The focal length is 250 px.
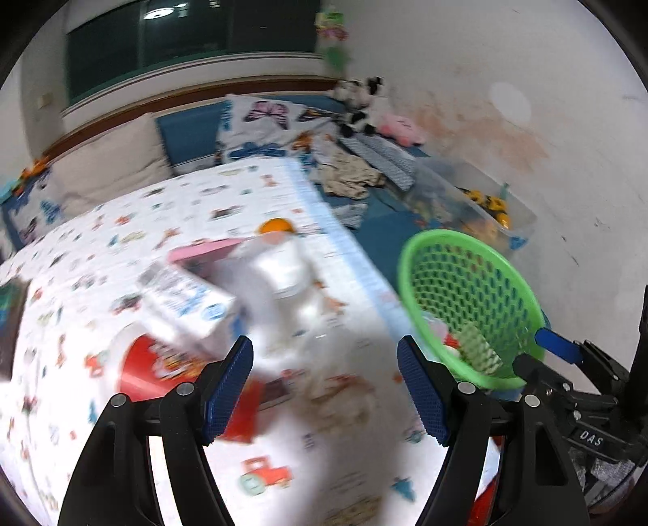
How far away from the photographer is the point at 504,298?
0.36m

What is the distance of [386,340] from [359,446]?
0.11 m

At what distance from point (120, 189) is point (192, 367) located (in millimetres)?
1072

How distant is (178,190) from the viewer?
0.42m

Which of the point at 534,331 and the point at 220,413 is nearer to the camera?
the point at 220,413

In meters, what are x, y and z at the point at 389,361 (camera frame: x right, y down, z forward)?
(0.066, 0.086, 0.235)

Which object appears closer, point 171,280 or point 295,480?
point 295,480

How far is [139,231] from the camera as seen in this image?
33.0 centimetres

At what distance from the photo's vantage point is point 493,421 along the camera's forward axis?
0.06 m

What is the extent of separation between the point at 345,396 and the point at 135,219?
0.44m

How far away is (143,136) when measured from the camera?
2.422 ft

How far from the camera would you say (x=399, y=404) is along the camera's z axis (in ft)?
0.67

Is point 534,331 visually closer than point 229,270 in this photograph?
No

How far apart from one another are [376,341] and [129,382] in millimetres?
227

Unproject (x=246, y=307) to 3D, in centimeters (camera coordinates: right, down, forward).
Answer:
(-6.6, 2.8, 20.6)

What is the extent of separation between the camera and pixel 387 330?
258 mm

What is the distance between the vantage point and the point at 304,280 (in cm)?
23.3

